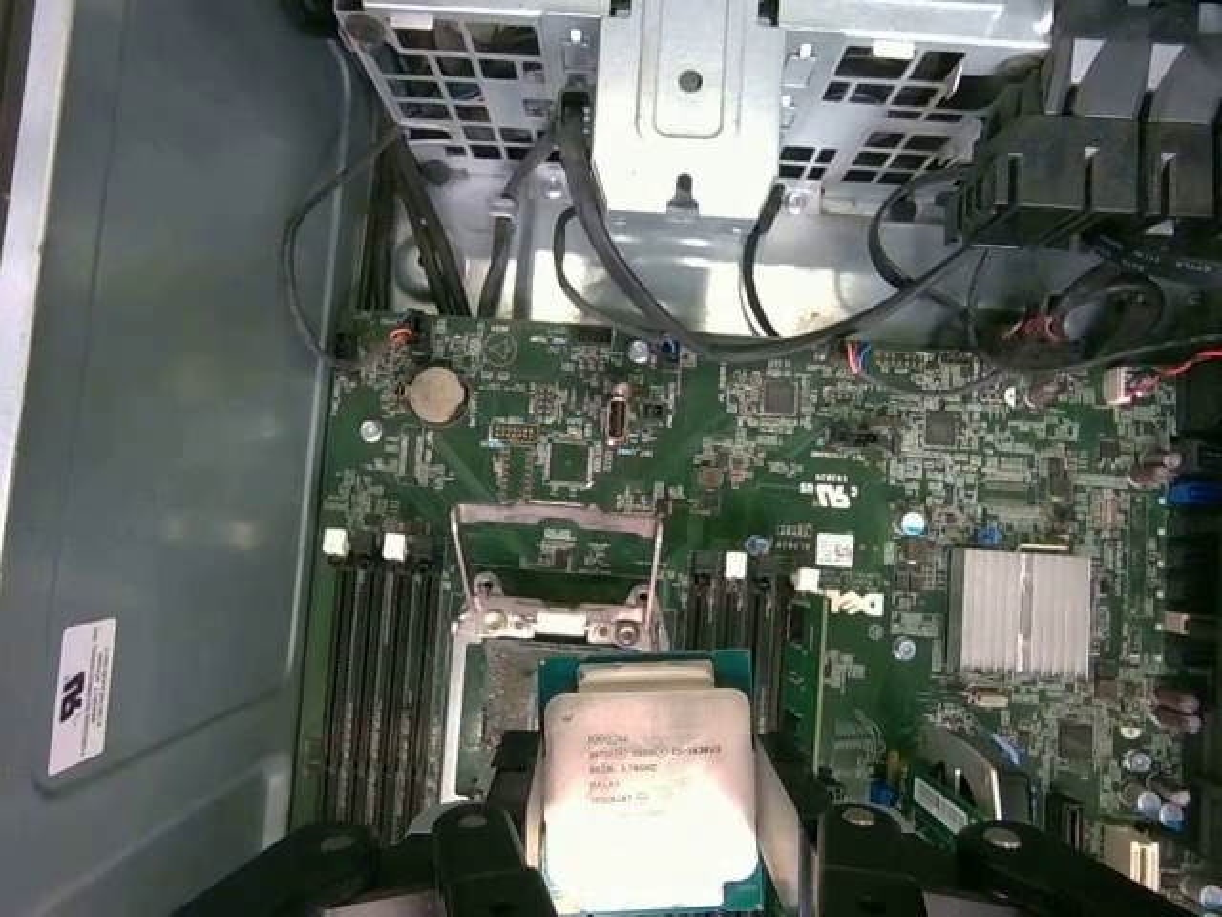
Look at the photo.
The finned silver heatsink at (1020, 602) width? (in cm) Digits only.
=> 4.7
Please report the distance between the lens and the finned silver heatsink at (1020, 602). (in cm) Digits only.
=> 25.5
